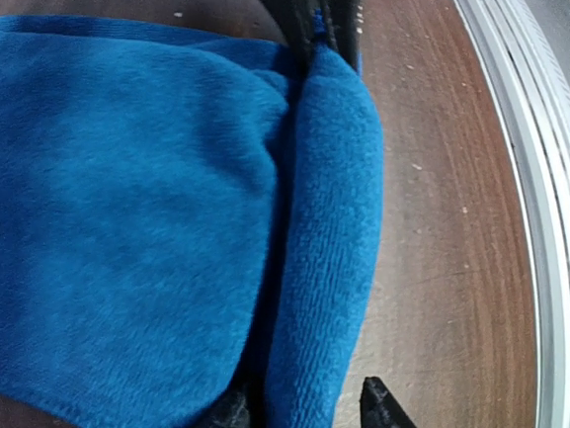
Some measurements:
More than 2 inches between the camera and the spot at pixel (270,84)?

yes

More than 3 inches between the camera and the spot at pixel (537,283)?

yes

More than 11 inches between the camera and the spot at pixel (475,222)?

no

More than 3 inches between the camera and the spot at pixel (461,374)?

yes

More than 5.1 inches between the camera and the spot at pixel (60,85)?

no

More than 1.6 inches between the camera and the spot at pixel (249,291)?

yes

